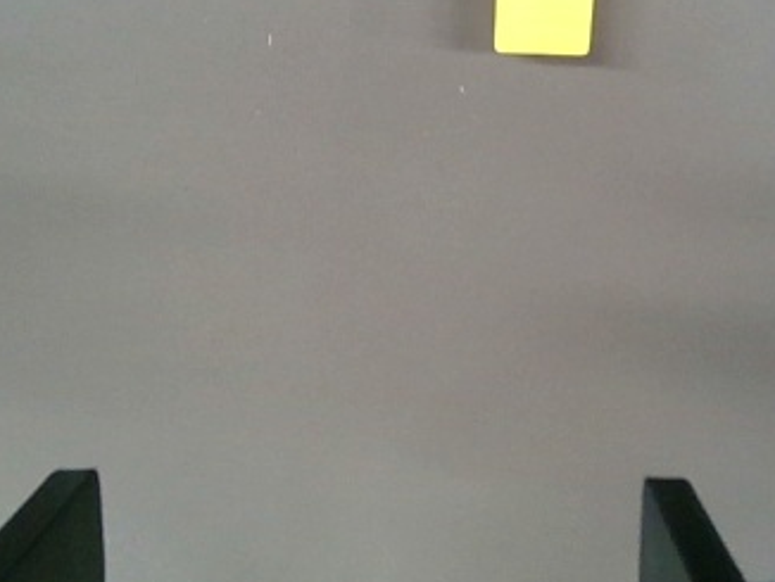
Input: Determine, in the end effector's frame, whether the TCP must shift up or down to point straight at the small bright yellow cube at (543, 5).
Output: Up.
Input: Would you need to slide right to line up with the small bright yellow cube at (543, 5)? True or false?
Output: True.
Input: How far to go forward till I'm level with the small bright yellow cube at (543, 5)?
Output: 13 inches.
